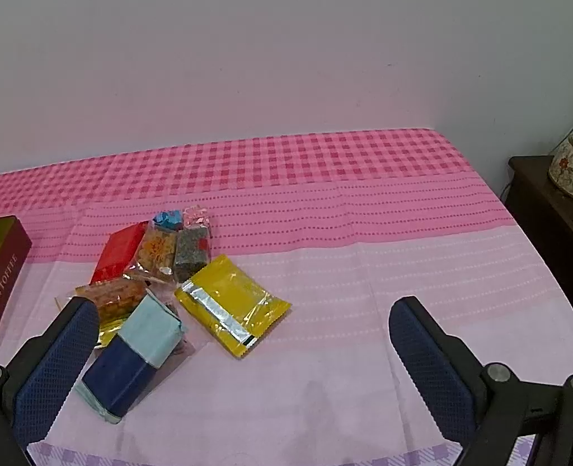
### How far into the scene is point (250, 178), counting from the camera in meters?
Approximately 0.510 metres.

### How far into the scene is point (367, 428), counting from the camera in meters?
Approximately 0.242 metres.

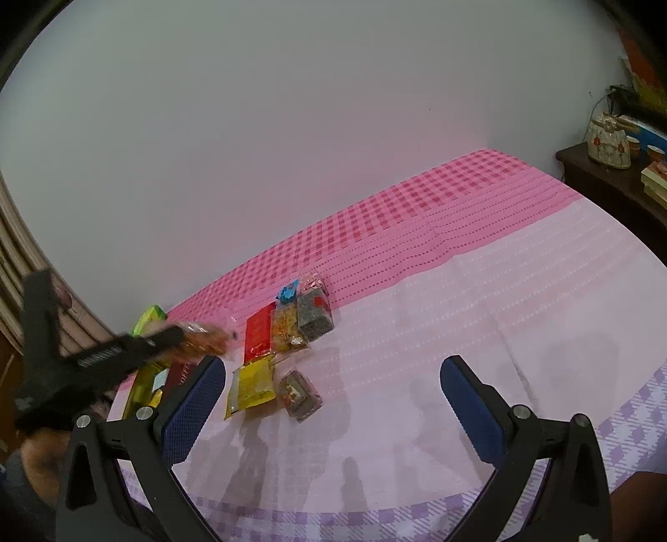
### How far into the scene is point (241, 151), counting from the camera in meters?
Approximately 0.464 metres.

### How far into the scene is point (202, 125), counting from the camera in meters?
Approximately 0.419 metres.

